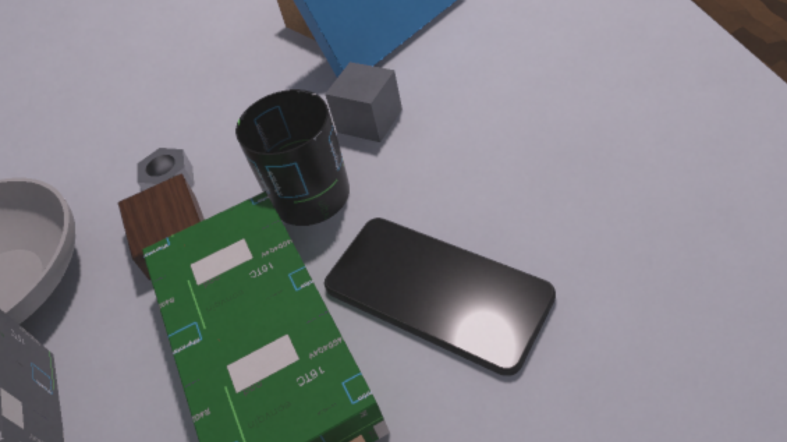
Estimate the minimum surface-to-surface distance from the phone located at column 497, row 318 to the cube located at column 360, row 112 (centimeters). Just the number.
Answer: 8.4
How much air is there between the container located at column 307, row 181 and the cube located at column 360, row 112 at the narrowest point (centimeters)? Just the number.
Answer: 3.5
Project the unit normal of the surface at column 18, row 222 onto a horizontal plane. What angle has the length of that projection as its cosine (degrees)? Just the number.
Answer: 59
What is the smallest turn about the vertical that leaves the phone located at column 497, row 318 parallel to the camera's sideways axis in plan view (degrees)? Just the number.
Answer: 31
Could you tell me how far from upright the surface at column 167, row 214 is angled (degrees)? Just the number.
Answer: 90
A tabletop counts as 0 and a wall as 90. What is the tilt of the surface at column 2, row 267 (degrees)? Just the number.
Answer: 0
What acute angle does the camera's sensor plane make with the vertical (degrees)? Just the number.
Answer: 50
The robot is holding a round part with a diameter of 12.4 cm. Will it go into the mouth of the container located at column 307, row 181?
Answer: No.
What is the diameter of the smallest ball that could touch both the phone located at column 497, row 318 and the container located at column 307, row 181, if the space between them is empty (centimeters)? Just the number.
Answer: 2.9
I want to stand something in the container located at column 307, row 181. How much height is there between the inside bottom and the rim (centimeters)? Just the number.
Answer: 7.4
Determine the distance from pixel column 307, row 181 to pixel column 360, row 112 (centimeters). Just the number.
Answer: 9.1
